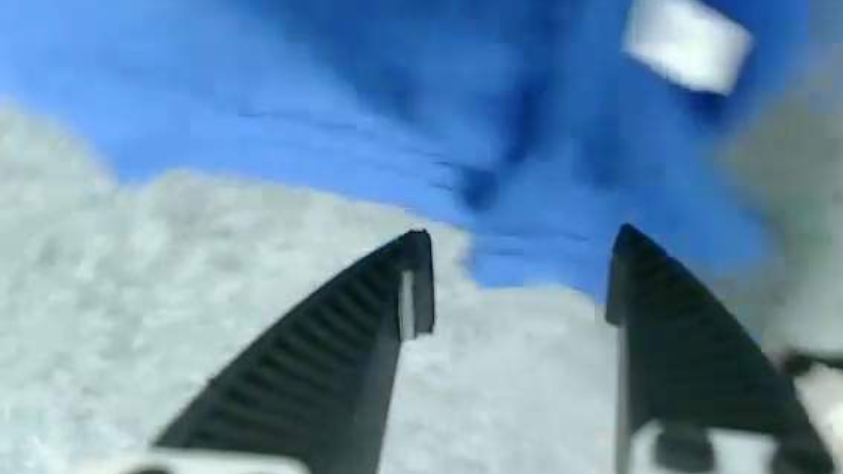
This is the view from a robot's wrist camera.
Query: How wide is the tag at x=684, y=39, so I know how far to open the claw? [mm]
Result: 19
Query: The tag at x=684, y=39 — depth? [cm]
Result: 16.1
